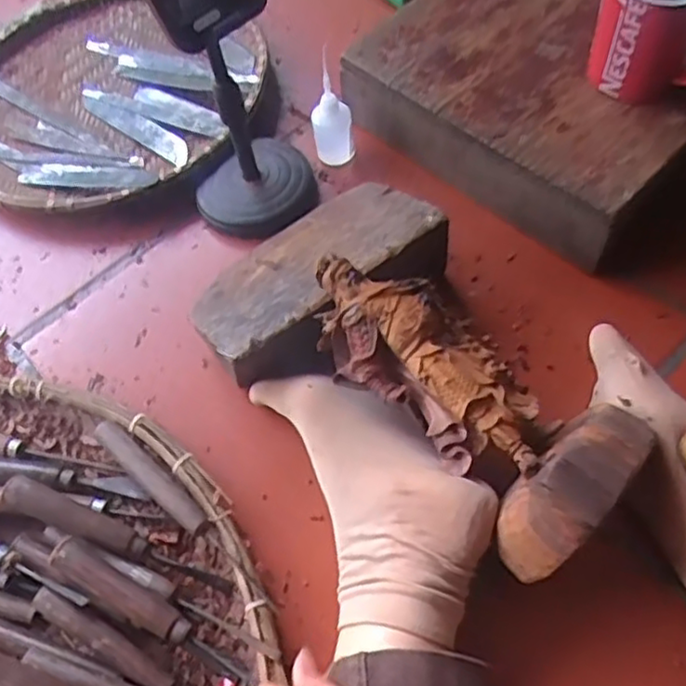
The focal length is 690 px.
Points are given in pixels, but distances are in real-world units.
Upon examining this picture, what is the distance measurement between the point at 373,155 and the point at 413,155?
41 millimetres

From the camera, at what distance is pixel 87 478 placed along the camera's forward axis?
1.688 feet

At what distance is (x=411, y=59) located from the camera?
630 mm

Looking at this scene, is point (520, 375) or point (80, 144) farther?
point (80, 144)

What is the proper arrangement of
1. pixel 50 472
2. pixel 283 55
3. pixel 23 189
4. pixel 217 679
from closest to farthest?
pixel 217 679
pixel 50 472
pixel 23 189
pixel 283 55

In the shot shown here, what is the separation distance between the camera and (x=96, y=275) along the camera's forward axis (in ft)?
2.048

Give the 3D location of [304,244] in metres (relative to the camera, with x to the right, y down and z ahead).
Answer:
(-0.031, -0.079, 0.559)

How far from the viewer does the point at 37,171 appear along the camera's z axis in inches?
27.09

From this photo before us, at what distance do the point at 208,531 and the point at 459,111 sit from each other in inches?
15.39

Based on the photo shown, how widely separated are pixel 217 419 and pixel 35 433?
0.141 metres

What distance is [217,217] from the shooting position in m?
0.629

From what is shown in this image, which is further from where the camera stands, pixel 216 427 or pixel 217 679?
pixel 216 427

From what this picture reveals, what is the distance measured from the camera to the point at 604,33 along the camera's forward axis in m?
0.565

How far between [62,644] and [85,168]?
0.443m

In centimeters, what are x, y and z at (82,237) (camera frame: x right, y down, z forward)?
(-24.3, -9.8, 64.4)

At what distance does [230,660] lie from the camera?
1.438 feet

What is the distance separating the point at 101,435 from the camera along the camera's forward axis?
518mm

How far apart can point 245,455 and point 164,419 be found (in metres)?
0.075

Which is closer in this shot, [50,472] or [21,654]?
[21,654]

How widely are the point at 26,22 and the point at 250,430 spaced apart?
60.1 centimetres

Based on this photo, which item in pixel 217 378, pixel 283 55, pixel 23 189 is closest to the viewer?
pixel 217 378

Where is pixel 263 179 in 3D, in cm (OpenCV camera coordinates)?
(-7.4, -15.3, 64.6)

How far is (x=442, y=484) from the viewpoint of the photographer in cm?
42.4
